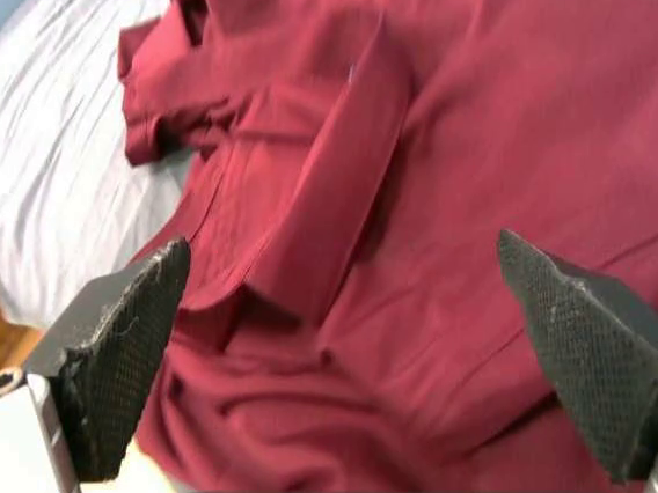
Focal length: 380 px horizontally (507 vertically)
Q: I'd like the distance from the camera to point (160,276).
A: 9.6cm
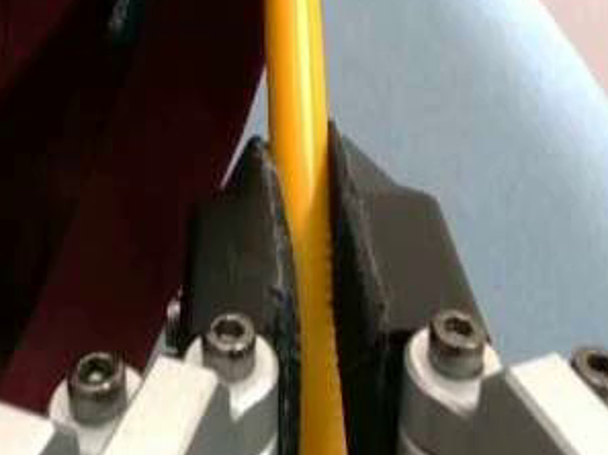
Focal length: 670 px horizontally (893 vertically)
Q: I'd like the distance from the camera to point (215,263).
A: 10.4cm
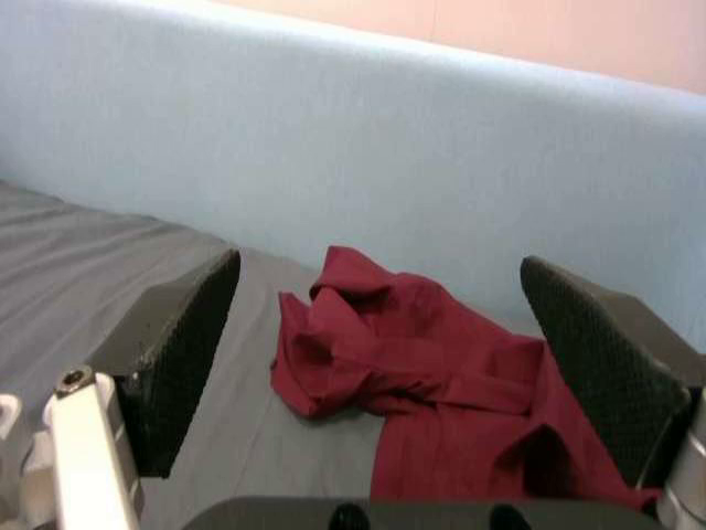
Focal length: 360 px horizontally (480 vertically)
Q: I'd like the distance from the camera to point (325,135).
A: 74.1cm
